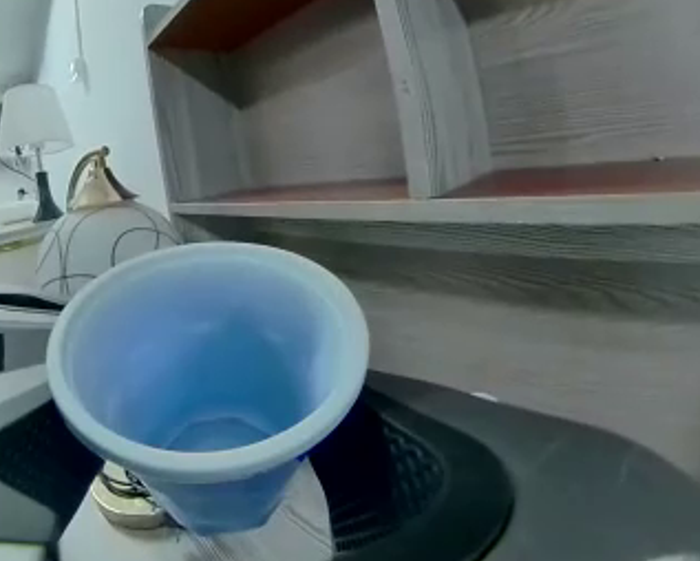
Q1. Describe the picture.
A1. A blue, round-rimmed container is seen from above in front of wood-grain shelving, with lamps off to the left.

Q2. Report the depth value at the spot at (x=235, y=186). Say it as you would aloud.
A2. Forty-two centimetres

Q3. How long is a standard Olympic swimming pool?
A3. An Olympic swimming pool is 50 metres long.

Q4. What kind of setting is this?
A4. Indoors, by wood-grain shelving

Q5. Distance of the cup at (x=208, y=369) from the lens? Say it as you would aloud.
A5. Ten centimetres

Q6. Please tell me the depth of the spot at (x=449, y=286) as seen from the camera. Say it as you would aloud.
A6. Thirty-two centimetres

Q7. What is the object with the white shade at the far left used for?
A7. It is a lamp, normally used to light up a room.

